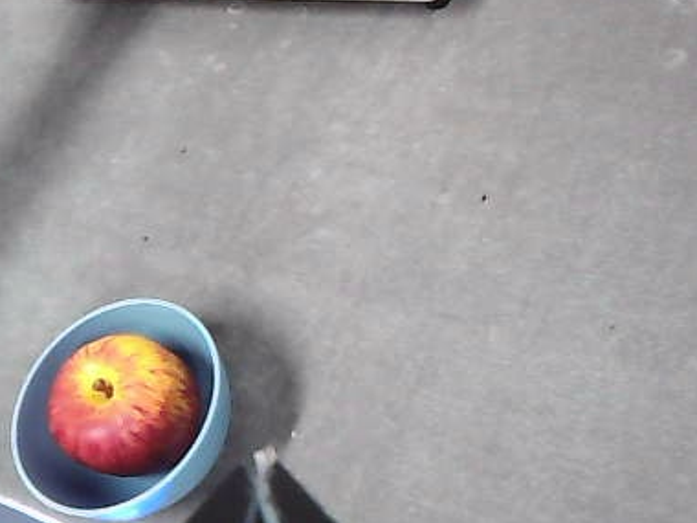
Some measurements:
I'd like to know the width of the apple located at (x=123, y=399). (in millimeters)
77 millimeters
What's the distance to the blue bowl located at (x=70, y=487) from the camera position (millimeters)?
432 millimeters
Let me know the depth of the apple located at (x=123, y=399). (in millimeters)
409 millimeters
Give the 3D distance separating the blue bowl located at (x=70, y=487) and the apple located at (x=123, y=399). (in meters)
0.062 meters
